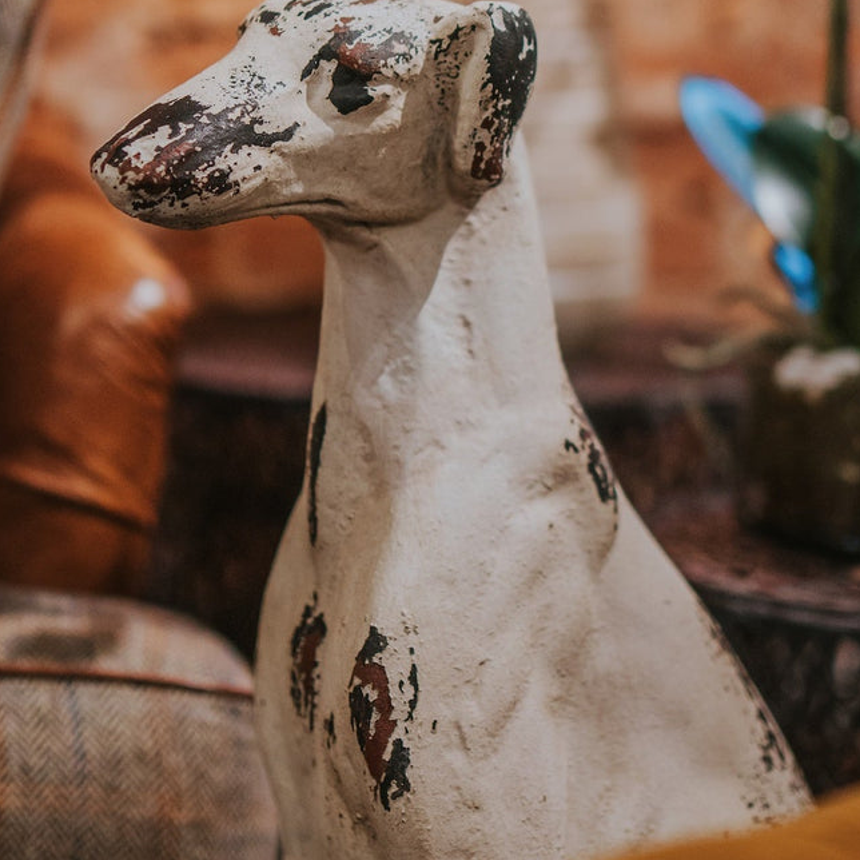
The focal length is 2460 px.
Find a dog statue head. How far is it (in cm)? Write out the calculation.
Location: (331, 110)
Opposite edges: (96, 175), (532, 56)
Size in pixels = √((532 − 96)² + (175 − 56)²) = 452 px
Physical size ≈ 22.3 cm
Distance = focal length × physical size ÷ size in pixels = 2460 × 22.3 ÷ 452 = 121.4 cm
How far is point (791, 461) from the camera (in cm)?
161.0
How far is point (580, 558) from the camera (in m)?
1.25
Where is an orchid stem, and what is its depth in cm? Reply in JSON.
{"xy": [836, 51], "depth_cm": 161.3}
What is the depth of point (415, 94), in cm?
121.5
